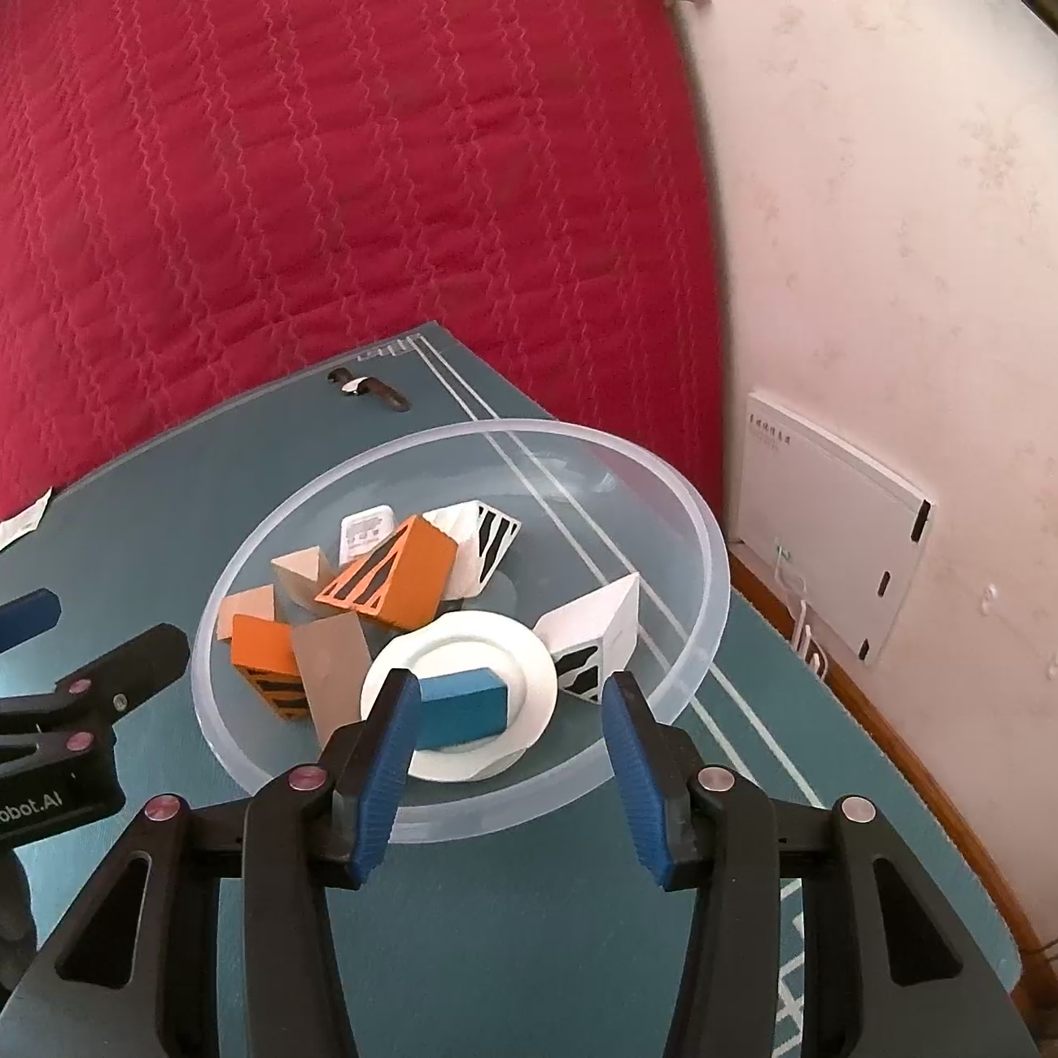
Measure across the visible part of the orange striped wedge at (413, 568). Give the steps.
Real size ~ 4.5 cm
Endpoints: (366, 616), (447, 535)
Size in the image = sqrt((447 - 366)**2 + (616 - 535)**2) = 115 px
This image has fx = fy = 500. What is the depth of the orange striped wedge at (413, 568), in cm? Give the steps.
Depth = focal length * real size / size in the image = 500 * 4.5 / 115 = 19.6 cm
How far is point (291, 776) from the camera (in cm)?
7.3
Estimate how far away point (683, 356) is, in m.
0.763
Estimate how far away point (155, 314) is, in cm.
48.4
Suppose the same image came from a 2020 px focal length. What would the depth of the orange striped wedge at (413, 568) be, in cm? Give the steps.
Depth = focal length * real size / size in the image = 2020 * 4.5 / 115 = 79.0 cm
